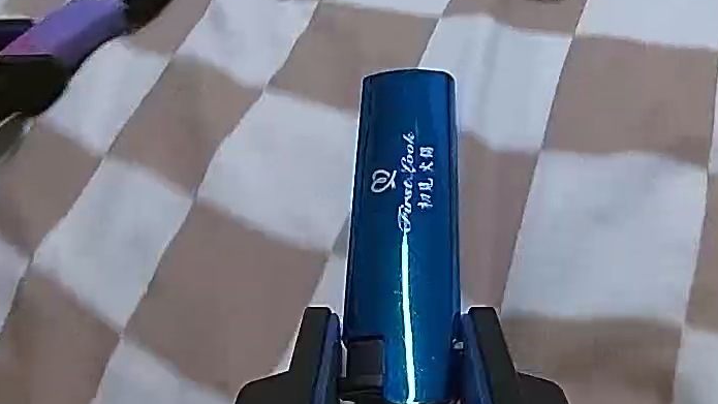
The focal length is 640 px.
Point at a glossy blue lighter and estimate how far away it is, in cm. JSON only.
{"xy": [402, 306], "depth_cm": 11.6}
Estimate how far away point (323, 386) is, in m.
0.097
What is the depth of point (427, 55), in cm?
16.7
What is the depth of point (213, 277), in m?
0.139
